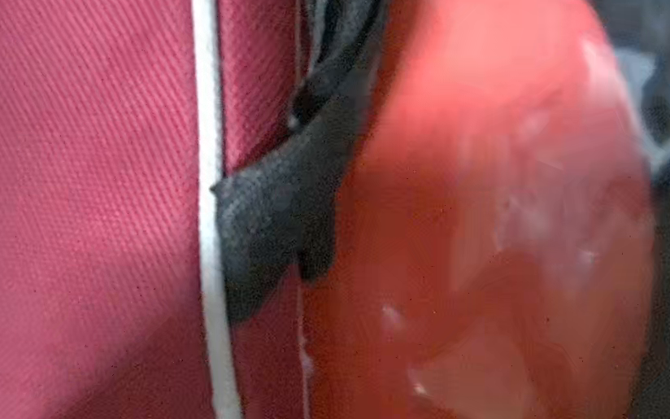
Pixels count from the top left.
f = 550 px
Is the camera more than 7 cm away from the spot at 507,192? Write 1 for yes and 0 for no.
1

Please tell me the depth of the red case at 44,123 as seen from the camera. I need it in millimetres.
81 mm.

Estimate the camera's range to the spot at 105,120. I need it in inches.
3.1 in.

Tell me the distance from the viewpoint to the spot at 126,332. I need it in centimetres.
7.9 cm.

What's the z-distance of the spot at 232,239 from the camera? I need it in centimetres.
7.8 cm.

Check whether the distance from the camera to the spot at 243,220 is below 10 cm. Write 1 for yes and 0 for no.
1

